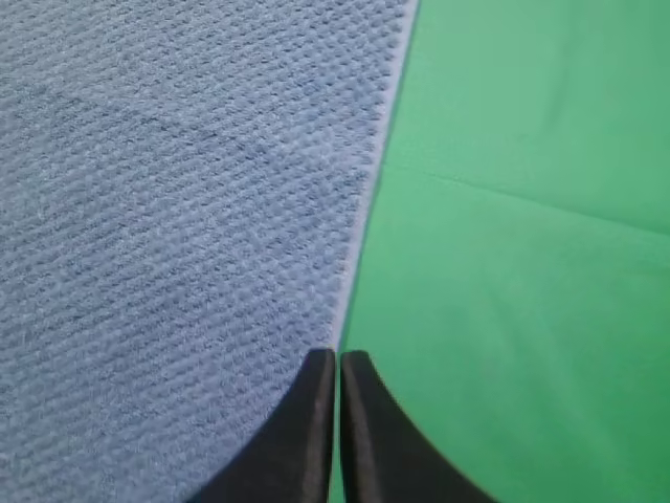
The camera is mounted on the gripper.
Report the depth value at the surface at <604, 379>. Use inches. 12.9 inches.
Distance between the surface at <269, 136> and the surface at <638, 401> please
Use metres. roughly 0.231 metres
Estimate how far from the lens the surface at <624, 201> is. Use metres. The camera is 0.340 metres from the surface at <624, 201>.
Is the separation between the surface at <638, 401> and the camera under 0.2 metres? no
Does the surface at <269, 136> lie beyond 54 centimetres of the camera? no
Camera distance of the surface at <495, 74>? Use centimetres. It's 34.6 centimetres away.
